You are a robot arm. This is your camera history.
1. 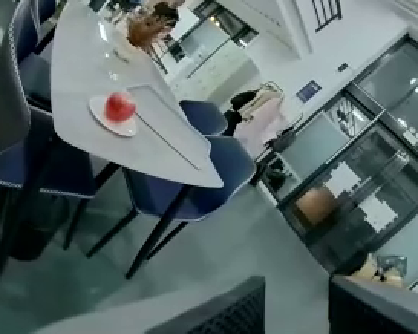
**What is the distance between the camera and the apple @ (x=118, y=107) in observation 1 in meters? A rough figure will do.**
0.6 metres.

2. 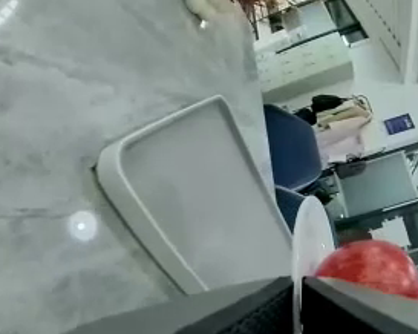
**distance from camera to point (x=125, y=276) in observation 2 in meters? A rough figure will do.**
0.2 metres.

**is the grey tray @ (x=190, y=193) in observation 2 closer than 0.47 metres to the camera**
Yes.

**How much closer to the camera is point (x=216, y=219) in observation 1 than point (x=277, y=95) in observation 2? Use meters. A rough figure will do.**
1.6 metres.

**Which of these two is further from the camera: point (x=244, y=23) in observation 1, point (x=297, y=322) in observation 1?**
Point (x=244, y=23) in observation 1.

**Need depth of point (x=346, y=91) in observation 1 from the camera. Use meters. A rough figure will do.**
3.7 metres.

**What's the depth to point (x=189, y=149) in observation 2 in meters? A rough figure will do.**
0.3 metres.

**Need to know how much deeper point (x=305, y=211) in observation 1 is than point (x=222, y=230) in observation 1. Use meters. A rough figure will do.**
1.5 metres.

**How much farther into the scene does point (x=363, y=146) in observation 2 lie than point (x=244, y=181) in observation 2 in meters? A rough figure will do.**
2.4 metres.

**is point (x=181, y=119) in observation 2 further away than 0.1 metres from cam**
Yes.

